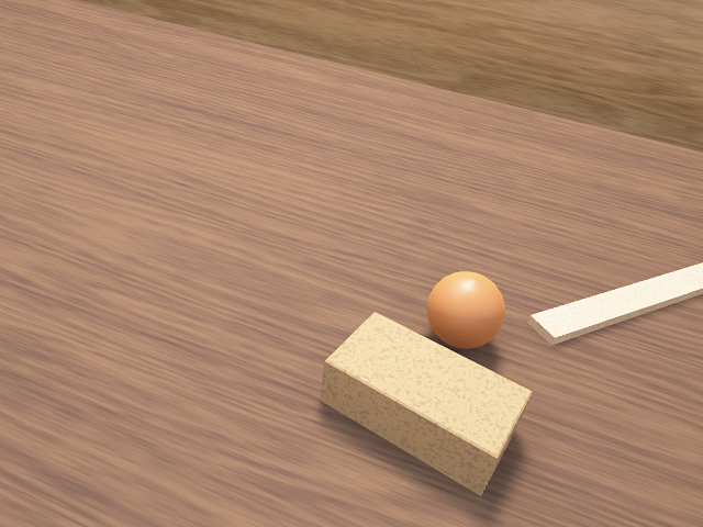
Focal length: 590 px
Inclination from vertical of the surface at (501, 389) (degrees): 90°
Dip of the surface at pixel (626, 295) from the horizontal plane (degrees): 0°
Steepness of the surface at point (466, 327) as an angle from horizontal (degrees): 78°
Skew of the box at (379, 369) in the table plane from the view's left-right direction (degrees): 33°
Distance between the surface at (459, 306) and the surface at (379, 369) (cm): 5.8 cm
